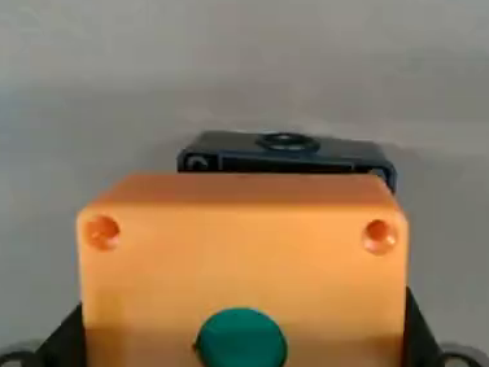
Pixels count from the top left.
> Depth estimate for the orange button box at (240,302), please. Use centimeters. Format: JSON
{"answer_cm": 11.5}
> Is the green button at (240,346) positioned less than 9 cm from the arm's fingertips? Format: JSON
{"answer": true}
